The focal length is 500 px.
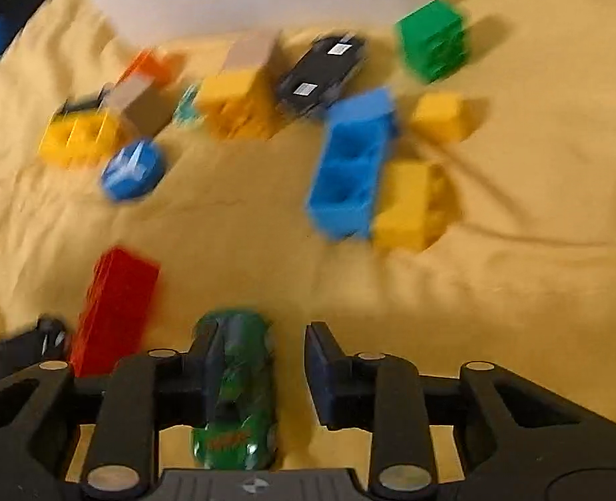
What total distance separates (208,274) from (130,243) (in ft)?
0.18

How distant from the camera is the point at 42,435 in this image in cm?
6.5

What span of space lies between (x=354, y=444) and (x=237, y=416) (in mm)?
43

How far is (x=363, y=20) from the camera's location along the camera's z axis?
26.9 centimetres

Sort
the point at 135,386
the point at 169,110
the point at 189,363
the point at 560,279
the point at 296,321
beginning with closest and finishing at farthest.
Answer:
the point at 135,386 < the point at 189,363 < the point at 560,279 < the point at 296,321 < the point at 169,110

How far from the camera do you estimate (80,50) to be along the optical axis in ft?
1.20

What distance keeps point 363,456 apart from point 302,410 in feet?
0.10

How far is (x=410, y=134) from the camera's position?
21.9 cm

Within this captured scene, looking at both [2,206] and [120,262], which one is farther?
[2,206]

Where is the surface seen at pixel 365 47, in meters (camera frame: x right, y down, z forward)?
(0.033, -0.108, 0.250)

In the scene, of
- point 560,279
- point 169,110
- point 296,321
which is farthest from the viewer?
point 169,110

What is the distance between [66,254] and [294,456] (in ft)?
0.57

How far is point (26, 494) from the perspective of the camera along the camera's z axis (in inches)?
1.93

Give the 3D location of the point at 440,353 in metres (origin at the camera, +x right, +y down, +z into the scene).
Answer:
(0.046, 0.036, 0.166)

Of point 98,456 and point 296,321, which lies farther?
point 296,321

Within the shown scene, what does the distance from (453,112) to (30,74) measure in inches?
14.48

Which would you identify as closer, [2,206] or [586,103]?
[586,103]

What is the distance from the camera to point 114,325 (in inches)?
7.90

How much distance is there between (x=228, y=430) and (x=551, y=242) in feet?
0.45

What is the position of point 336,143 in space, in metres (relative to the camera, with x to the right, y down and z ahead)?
(0.013, -0.046, 0.212)

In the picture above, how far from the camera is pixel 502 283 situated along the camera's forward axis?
0.17 m

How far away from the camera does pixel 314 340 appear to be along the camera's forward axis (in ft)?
0.38

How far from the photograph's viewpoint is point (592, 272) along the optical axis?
16.0 cm
